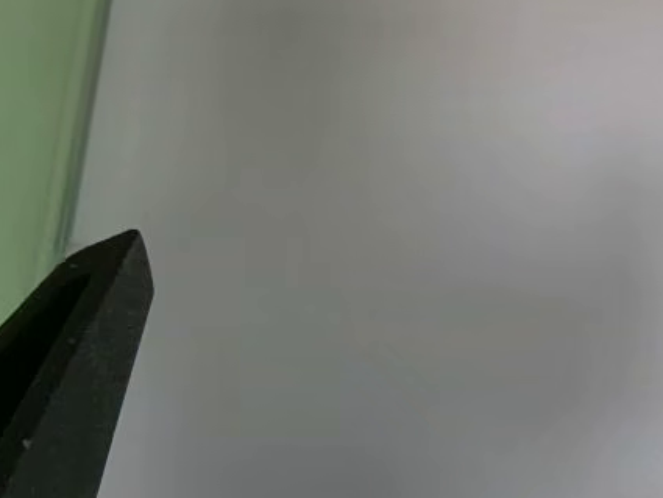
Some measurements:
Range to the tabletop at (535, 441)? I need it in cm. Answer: 21.8
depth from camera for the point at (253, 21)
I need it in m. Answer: 0.246
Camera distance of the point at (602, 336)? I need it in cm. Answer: 22.0
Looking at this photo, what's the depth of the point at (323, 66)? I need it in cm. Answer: 24.2
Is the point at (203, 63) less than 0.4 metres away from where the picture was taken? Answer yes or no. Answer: yes
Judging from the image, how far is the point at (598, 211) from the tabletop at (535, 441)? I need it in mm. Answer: 54
